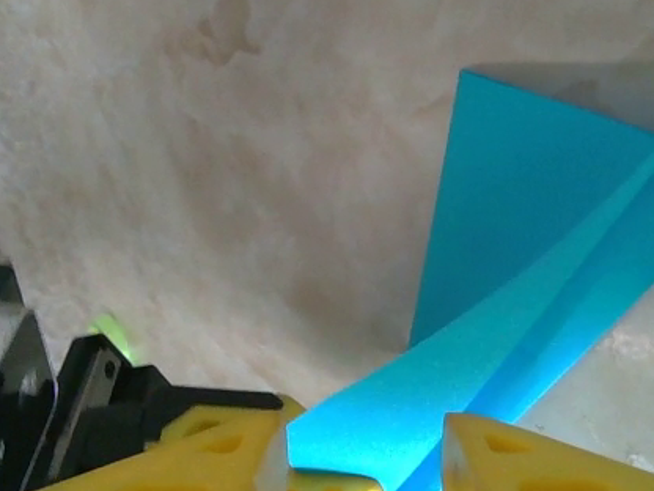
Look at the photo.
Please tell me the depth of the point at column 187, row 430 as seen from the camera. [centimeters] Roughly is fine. Close to 18 cm.
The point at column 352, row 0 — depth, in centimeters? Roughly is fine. It's roughly 19 cm from the lens.
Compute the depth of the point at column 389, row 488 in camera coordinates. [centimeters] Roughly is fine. The camera is 18 cm from the point at column 389, row 488.
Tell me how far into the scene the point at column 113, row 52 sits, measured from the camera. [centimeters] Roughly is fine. I'd say 34 cm.
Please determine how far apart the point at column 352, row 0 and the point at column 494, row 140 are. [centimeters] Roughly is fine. It's about 7 cm.
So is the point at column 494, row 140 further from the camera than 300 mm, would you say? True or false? False.
